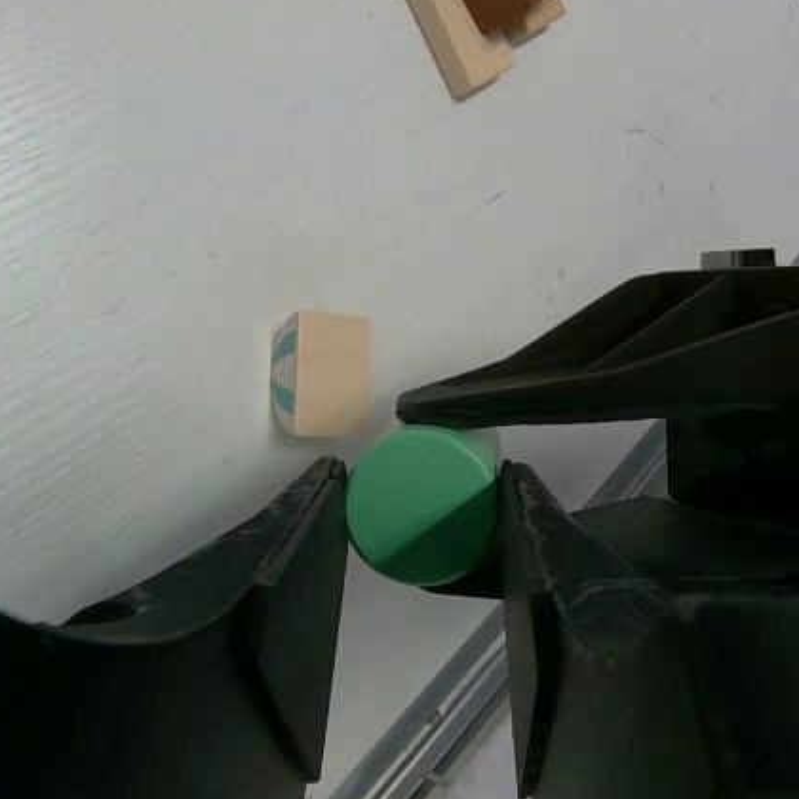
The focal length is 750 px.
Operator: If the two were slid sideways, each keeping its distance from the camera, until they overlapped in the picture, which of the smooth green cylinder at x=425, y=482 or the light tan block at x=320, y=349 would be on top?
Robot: the smooth green cylinder
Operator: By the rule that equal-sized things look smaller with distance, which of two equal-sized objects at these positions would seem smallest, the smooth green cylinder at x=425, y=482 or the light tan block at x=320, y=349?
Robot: the light tan block
